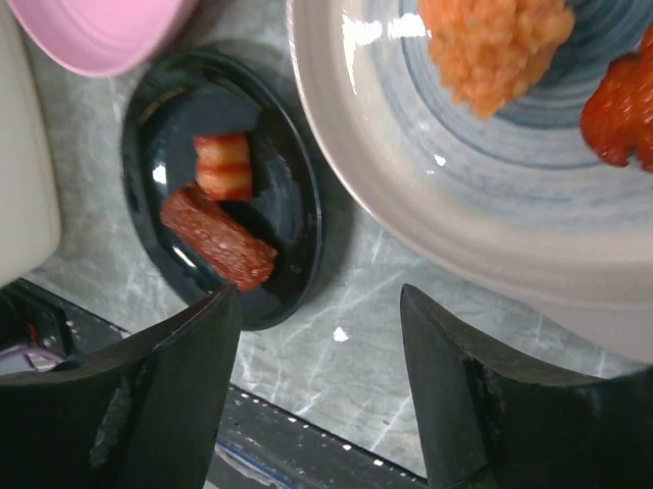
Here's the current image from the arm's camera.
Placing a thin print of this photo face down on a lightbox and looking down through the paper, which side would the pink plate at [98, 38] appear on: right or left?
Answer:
right
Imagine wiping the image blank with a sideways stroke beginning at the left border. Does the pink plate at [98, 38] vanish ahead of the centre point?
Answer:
yes
